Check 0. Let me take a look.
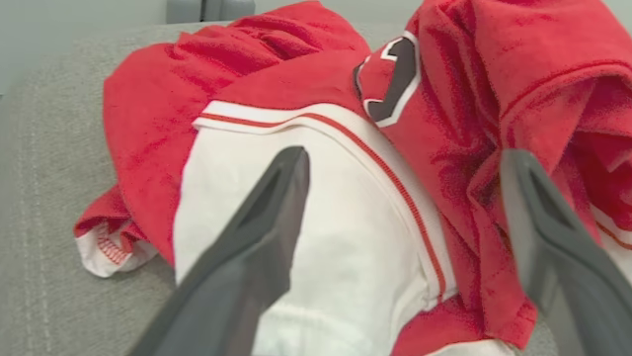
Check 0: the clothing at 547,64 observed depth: 5.0 in.
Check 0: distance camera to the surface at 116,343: 8.4 in.
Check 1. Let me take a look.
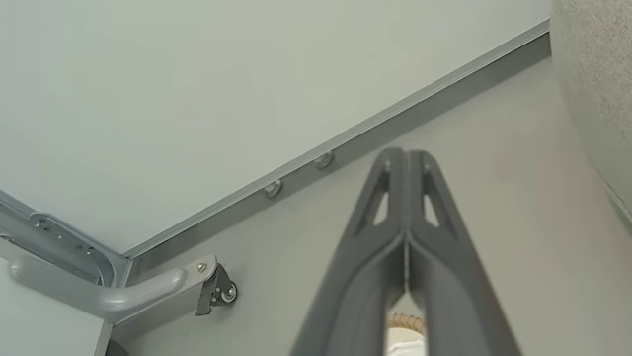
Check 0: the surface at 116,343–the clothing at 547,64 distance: 7.6 in.
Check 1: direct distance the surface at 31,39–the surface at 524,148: 25.6 in.
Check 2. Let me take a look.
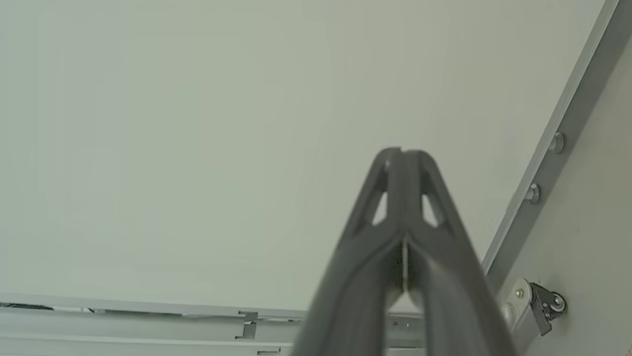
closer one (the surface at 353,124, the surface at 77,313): The surface at 353,124.
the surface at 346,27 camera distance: 24.0 in.
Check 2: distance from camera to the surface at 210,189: 29.9 in.
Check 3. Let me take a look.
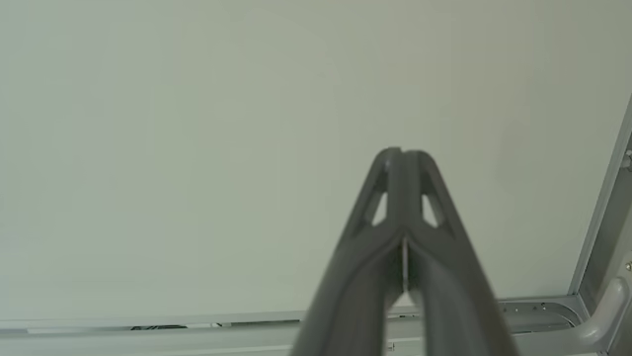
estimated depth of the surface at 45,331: 36.1 in.
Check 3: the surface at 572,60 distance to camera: 24.3 in.
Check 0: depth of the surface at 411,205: 7.4 in.
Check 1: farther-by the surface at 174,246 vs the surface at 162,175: 7.8 in.
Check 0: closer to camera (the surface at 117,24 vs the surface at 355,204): The surface at 355,204.
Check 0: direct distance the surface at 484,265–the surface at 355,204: 2.2 in.
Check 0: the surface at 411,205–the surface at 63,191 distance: 7.1 in.
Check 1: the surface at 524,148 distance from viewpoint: 24.8 in.
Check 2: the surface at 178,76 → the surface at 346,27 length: 8.9 in.
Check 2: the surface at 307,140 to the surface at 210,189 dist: 6.5 in.
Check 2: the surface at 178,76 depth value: 25.4 in.
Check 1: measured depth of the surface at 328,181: 33.3 in.
